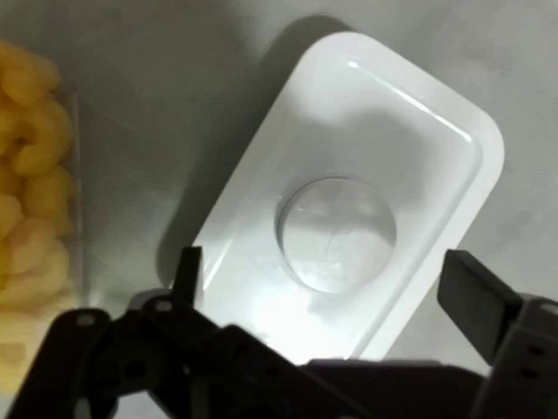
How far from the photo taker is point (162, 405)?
0.359 ft

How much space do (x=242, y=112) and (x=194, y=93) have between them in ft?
0.084

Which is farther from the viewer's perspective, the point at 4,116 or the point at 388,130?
the point at 388,130

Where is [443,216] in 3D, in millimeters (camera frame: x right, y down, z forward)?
(88, 4, 245)

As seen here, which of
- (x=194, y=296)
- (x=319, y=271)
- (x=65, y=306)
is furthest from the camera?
(x=319, y=271)

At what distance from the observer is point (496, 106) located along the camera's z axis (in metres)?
0.240

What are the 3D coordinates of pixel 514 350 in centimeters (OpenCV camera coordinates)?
(4.9, 2.9, 9.5)

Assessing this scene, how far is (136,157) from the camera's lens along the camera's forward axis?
216mm

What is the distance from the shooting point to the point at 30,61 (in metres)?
0.181

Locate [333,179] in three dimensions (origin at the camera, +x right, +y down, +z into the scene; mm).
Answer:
(28, -15, 233)

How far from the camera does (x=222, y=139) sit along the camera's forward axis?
22.1 centimetres

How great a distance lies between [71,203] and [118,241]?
0.030 meters

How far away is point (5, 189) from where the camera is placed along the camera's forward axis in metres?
0.179

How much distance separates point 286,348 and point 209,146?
0.388ft

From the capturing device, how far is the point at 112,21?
204 millimetres

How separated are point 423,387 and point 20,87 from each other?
184 millimetres

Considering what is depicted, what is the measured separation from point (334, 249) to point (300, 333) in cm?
5.1

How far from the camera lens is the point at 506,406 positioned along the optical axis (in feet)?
0.250

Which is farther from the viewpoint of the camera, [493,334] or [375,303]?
[375,303]

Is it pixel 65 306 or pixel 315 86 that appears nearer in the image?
pixel 65 306

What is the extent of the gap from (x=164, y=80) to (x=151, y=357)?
0.476ft

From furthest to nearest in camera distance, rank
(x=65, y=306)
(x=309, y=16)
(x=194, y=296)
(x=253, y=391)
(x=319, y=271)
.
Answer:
(x=319, y=271) → (x=309, y=16) → (x=65, y=306) → (x=194, y=296) → (x=253, y=391)

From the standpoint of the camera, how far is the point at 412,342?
0.838ft
